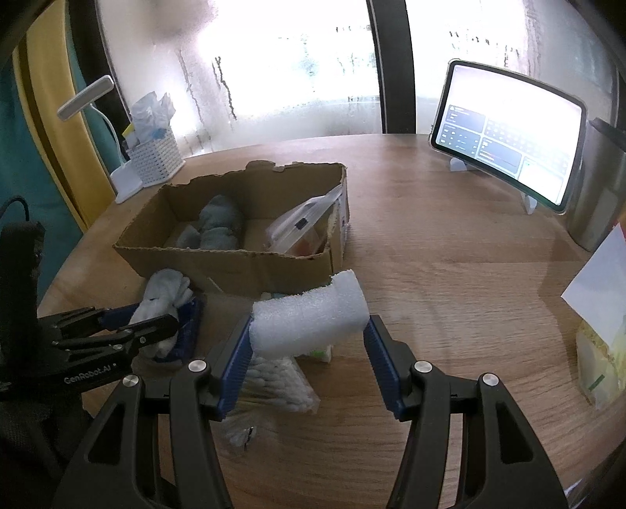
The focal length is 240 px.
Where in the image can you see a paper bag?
[603, 313]

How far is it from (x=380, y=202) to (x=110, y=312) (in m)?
0.317

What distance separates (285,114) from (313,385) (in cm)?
56.2

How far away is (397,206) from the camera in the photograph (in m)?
0.274

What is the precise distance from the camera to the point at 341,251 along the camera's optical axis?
0.213 meters

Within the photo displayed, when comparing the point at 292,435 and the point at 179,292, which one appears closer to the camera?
the point at 292,435

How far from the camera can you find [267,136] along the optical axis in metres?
0.560

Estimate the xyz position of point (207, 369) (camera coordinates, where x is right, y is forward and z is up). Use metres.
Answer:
(-0.035, 0.070, -0.038)

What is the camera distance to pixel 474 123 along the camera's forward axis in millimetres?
262

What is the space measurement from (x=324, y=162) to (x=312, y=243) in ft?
0.833

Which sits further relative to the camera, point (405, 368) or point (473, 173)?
point (473, 173)

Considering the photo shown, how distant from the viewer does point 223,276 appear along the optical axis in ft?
0.634

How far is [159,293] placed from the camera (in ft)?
0.609

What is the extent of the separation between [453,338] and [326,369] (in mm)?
102

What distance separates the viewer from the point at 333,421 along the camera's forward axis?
137 mm

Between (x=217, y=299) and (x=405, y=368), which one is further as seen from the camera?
(x=217, y=299)

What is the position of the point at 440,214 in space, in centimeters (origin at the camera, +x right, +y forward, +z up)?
(15.2, 25.1, 4.9)

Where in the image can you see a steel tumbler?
(598, 196)

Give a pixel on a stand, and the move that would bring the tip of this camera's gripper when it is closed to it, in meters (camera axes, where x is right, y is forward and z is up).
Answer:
(459, 165), offset (0.228, 0.172, 0.175)

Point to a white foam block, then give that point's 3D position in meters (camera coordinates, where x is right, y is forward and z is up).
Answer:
(309, 316), at (-0.001, 0.106, -0.027)

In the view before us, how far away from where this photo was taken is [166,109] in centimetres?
40.5
